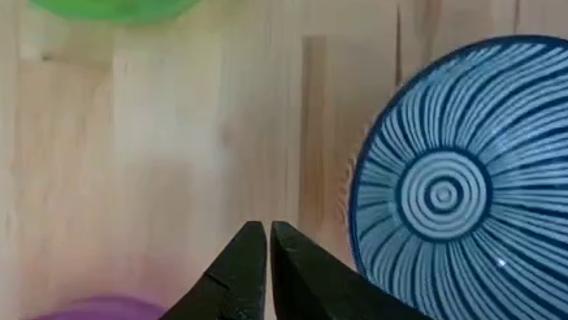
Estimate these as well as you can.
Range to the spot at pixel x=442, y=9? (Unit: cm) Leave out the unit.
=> 20.6
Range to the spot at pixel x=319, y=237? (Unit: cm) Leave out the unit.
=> 20.6
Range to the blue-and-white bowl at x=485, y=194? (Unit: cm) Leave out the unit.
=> 20.6
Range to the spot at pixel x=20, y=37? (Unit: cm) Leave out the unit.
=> 18.1
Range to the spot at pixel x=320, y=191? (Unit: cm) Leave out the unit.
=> 20.4
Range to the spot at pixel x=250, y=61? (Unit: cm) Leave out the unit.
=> 19.6
